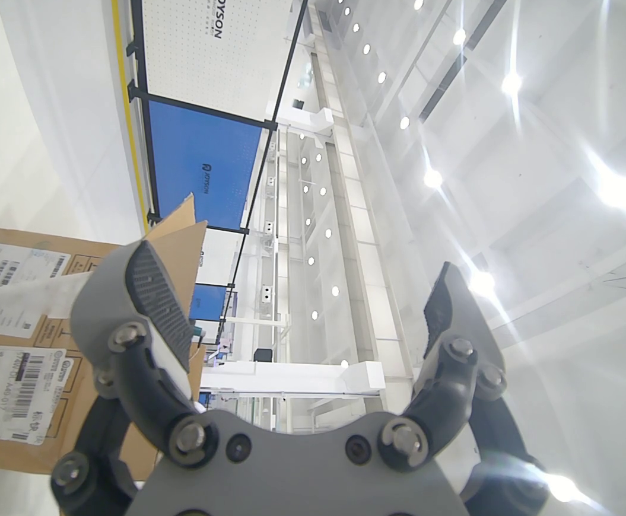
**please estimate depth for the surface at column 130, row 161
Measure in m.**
2.297 m.

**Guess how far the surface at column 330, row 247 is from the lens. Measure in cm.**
737.1 cm.

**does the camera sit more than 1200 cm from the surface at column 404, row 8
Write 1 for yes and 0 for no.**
0

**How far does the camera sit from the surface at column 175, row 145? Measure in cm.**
242.9 cm.

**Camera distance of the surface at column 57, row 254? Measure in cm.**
29.5 cm.

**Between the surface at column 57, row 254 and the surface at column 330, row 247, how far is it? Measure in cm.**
712.0 cm.

